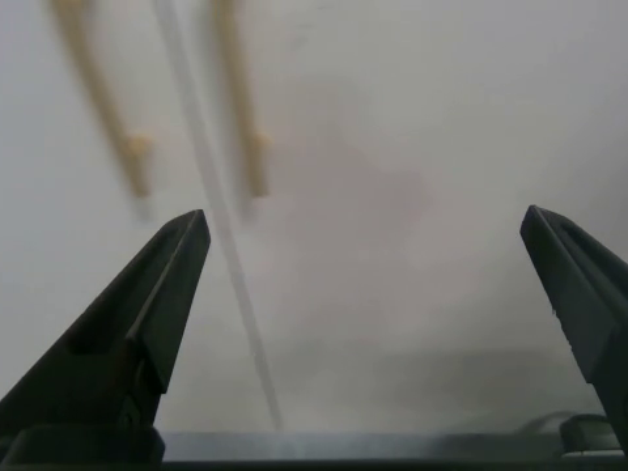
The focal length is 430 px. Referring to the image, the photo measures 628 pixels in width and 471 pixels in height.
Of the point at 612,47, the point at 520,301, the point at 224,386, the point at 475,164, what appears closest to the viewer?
the point at 612,47

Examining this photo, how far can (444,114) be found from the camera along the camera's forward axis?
0.847 ft

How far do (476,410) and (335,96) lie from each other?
1.603 ft

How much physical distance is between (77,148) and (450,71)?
23.8 centimetres

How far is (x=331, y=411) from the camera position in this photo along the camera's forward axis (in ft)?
1.85

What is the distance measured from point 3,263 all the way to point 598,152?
0.46 meters

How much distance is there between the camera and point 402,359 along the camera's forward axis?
1.523 feet

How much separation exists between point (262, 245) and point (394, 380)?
266mm

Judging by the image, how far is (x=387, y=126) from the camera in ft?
0.87

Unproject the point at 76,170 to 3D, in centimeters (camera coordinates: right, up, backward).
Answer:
(-16.0, 4.4, -29.4)

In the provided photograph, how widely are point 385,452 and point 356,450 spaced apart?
4.8 cm

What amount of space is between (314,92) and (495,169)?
0.441ft

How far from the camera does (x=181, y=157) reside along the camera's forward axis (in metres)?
0.29

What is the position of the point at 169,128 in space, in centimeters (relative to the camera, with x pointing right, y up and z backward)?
(-9.1, 6.7, -27.2)

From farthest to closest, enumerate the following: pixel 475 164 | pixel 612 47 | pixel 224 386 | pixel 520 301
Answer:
1. pixel 224 386
2. pixel 520 301
3. pixel 475 164
4. pixel 612 47

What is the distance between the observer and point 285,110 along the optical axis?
260 mm

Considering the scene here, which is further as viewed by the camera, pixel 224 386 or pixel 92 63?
pixel 224 386

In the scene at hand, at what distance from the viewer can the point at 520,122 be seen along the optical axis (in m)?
0.26

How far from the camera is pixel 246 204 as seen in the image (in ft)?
1.03

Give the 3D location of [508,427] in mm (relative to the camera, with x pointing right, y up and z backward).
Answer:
(286, -283, -602)

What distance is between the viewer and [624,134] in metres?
0.26

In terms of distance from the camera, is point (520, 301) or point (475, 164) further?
point (520, 301)
